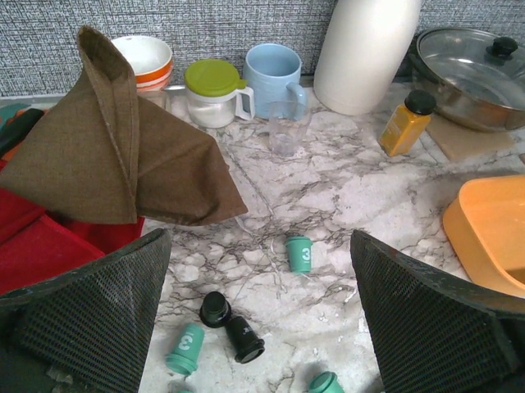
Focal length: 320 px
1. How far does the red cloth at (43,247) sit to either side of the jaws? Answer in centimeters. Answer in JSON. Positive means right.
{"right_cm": -23.7}
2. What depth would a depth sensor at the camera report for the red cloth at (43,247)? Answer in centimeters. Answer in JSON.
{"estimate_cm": 35.3}
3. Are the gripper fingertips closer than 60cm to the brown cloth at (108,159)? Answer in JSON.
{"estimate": true}
